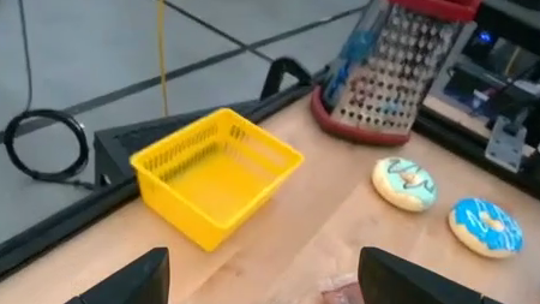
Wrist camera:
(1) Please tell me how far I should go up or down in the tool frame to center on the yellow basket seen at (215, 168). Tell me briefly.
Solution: Go 7.2 centimeters down.
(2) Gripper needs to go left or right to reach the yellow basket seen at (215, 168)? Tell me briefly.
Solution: From what I can see, left.
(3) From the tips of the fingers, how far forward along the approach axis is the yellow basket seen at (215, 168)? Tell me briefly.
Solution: 33.4 centimeters ahead.
